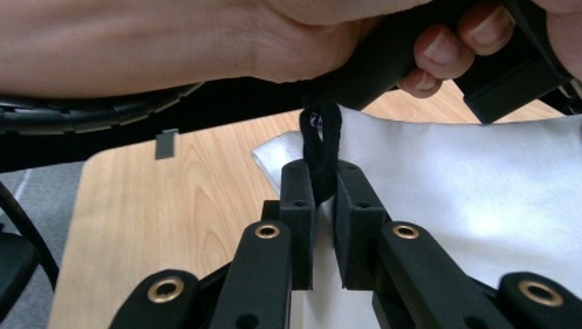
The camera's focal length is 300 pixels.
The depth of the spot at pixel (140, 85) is 7.1 centimeters.
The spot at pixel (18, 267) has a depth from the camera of 24.7 centimeters.
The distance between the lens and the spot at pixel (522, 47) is 8.9 centimeters.
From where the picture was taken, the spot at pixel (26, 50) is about 6.3 centimeters away.
